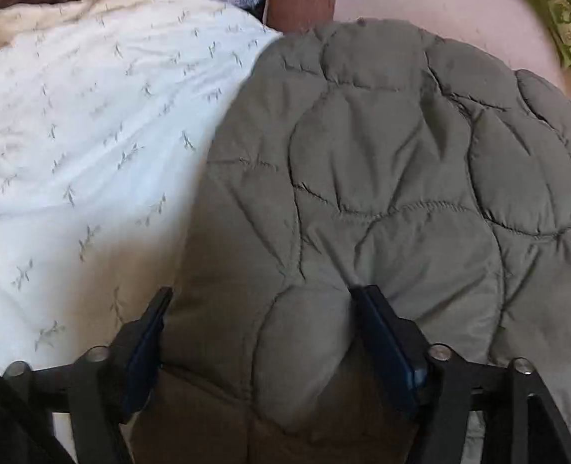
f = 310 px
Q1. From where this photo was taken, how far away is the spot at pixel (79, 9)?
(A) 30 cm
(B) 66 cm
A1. A

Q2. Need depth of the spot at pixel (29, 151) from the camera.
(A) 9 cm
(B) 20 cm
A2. B

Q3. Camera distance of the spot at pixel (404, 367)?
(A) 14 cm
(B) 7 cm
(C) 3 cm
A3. B

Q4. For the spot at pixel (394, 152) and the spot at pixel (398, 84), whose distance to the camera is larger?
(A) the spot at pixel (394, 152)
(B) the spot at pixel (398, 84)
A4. B

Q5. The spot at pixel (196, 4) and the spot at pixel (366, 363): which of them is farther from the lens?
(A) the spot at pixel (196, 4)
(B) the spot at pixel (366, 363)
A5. A

